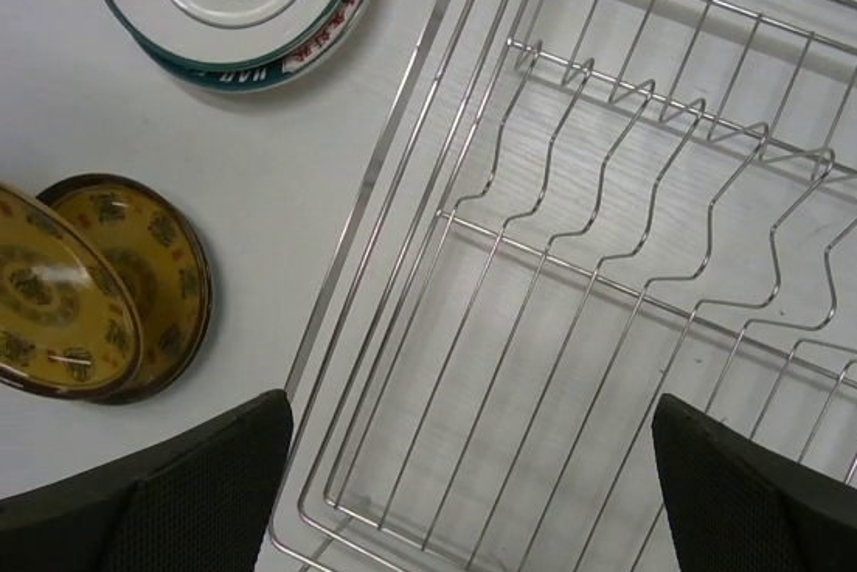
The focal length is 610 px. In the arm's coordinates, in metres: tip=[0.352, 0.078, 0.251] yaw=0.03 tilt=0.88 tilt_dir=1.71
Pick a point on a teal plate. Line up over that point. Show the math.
Teal plate: pixel (328, 38)
Spot straight below the gripper: (533, 361)
Gap right in the picture ≈ -0.127 m
Gap up in the picture ≈ 0.200 m
Picture right, in the arm's axes = (cos(yaw), sin(yaw)) = (cos(0.03), sin(0.03)) = (1.000, 0.030)
Picture up, in the arm's axes = (-sin(yaw), cos(yaw)) = (-0.030, 1.000)
Move = gap right · picture right + gap up · picture up = -0.127 · (1.000, 0.030) + 0.200 · (-0.030, 1.000) = (-0.133, 0.196) m
New position = tip + move = (0.352, 0.078) + (-0.133, 0.196) = (0.219, 0.274) m
Distance to move = √((-0.133)² + 0.196²) = 0.237 m
Lined up before moving (within 0.02 m)? 0.237 ≥ 0.02, so no
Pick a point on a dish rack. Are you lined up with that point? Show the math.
Dish rack: pixel (648, 188)
Spot straight below the gripper: (533, 361)
Gap right in the picture ≈ 0.069 m
Gap up in the picture ≈ 0.107 m
Picture right, in the arm's axes = (cos(yaw), sin(yaw)) = (cos(0.03), sin(0.03)) = (1.000, 0.030)
Picture up, in the arm's axes = (-sin(yaw), cos(yaw)) = (-0.030, 1.000)
Move = gap right · picture right + gap up · picture up = 0.069 · (1.000, 0.030) + 0.107 · (-0.030, 1.000) = (0.066, 0.109) m
New position = tip + move = (0.352, 0.078) + (0.066, 0.109) = (0.418, 0.187) m
Distance to move = √(0.066² + 0.109²) = 0.127 m
Lined up (within 0.02 m)? 0.127 ≥ 0.02, so no
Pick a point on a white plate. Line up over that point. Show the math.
White plate: pixel (207, 11)
Spot straight below the gripper: (533, 361)
Gap right in the picture ≈ -0.210 m
Gap up in the picture ≈ 0.223 m
Picture right, in the arm's axes = (cos(yaw), sin(yaw)) = (cos(0.03), sin(0.03)) = (1.000, 0.030)
Picture up, in the arm's axes = (-sin(yaw), cos(yaw)) = (-0.030, 1.000)
Move = gap right · picture right + gap up · picture up = -0.210 · (1.000, 0.030) + 0.223 · (-0.030, 1.000) = (-0.217, 0.217) m
New position = tip + move = (0.352, 0.078) + (-0.217, 0.217) = (0.135, 0.295) m
Distance to move = √((-0.217)² + 0.217²) = 0.307 m
Lined up before moving (within 0.02 m)? 0.307 ≥ 0.02, so no
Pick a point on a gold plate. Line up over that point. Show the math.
Gold plate: pixel (138, 229)
Spot straight below the gripper: (533, 361)
Gap right in the picture ≈ -0.266 m
Gap up in the picture ≈ 0.086 m
Picture right, in the arm's axes = (cos(yaw), sin(yaw)) = (cos(0.03), sin(0.03)) = (1.000, 0.030)
Picture up, in the arm's axes = (-sin(yaw), cos(yaw)) = (-0.030, 1.000)
Move = gap right · picture right + gap up · picture up = -0.266 · (1.000, 0.030) + 0.086 · (-0.030, 1.000) = (-0.269, 0.078) m
New position = tip + move = (0.352, 0.078) + (-0.269, 0.078) = (0.083, 0.156) m
Distance to move = √((-0.269)² + 0.078²) = 0.280 m
Lined up before moving (within 0.02 m)? 0.280 ≥ 0.02, so no
